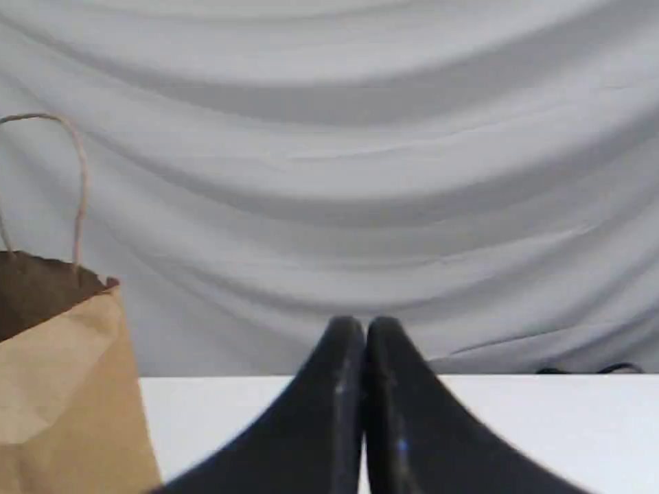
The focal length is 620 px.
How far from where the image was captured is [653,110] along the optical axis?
1011 millimetres

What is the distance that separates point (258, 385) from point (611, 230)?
0.748 metres

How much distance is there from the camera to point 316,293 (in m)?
1.321

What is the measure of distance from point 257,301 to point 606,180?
0.739m

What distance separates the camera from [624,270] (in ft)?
3.768

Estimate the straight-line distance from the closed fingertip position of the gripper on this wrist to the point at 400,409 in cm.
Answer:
4.0

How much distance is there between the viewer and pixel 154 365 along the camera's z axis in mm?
1479

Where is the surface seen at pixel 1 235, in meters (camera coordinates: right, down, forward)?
(-0.760, -0.029, 1.505)

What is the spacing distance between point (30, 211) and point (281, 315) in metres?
0.627

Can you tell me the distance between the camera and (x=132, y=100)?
1.292m

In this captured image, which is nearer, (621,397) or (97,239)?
(621,397)

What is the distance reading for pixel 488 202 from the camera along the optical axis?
1.146 m

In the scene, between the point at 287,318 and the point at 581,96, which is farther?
the point at 287,318

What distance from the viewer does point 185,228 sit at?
132.8cm

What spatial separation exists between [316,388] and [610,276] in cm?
119.5

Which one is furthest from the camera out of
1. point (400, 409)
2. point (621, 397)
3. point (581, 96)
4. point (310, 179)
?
point (310, 179)

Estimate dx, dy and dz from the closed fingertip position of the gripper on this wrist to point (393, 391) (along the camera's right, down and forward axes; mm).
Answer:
(2, -3, -35)

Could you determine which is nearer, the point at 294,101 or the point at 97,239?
the point at 294,101

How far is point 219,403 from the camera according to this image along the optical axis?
27.92 inches

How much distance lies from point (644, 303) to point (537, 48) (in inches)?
20.62

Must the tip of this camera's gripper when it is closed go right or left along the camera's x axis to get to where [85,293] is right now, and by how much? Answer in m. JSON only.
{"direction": "left", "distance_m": 0.147}

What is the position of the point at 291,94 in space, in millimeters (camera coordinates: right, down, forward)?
(-72, -290, 1173)

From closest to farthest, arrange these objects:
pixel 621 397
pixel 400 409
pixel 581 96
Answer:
pixel 400 409
pixel 621 397
pixel 581 96

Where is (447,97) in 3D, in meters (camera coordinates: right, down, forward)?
(0.210, -0.267, 1.092)

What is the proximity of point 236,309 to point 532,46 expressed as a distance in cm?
80.1

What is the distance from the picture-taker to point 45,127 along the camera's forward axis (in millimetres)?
1390

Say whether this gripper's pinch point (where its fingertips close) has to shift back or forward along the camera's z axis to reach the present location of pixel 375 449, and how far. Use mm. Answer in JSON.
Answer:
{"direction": "back", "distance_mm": 28}
